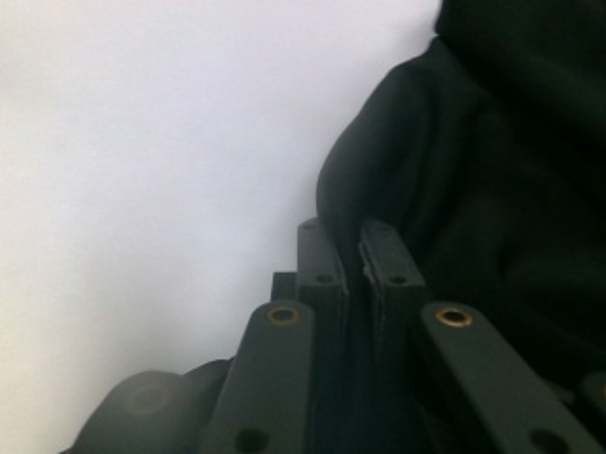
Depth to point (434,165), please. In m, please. about 0.138 meters
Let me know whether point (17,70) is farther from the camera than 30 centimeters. no
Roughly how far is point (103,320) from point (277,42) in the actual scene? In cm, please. about 13.1 centimeters
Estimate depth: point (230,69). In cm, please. about 16.8 centimeters
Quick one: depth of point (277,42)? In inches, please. about 7.0 inches
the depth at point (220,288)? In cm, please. about 11.9 centimeters
